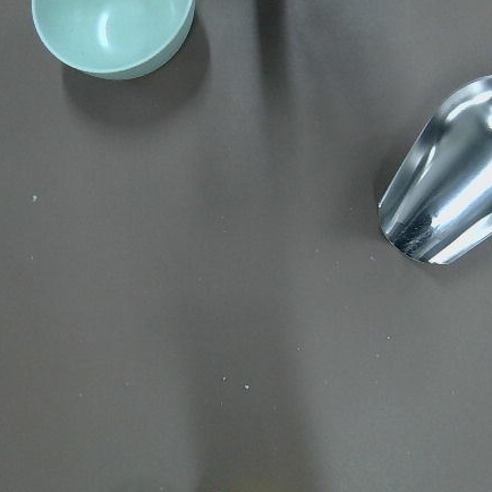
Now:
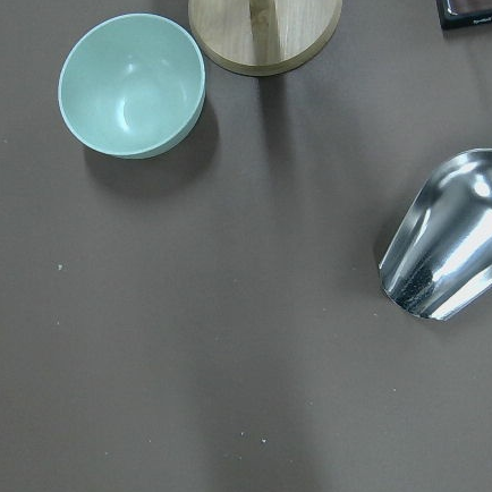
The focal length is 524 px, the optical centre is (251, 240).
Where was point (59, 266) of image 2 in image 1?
[34, 197]
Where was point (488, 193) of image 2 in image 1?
out of view
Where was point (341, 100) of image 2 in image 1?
[346, 22]
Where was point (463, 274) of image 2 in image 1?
[468, 217]
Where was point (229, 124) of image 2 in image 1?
[221, 45]
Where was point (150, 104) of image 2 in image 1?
[134, 21]
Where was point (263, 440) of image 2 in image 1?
[246, 386]
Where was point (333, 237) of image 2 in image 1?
[330, 173]
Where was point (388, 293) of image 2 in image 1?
[386, 235]
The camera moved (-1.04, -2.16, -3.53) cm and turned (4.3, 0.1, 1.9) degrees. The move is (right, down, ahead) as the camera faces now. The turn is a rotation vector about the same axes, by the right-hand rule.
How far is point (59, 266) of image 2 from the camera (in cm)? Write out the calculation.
In image 1: (34, 197)
Lens distortion: small
Without the rotation = (34, 197) rotated by (-4.3, -0.1, -1.9) degrees = (33, 244)
Parallax in x = 33 - 59 = -26 px
Pixels from centre = 33 - 251 = -218 px
Depth = (focal length * move right - pixels from centre * move ahead) / parallax = (524 * (-1.04) - (-218) * (-3.53)) / (-26) = (-544.96 - 769.54) / (-26) = -1314.5 / (-26) = 50.6 cm
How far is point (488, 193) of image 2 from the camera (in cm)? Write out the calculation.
In image 1: out of view, so can't triangulate
Depth: about 42.8 cm
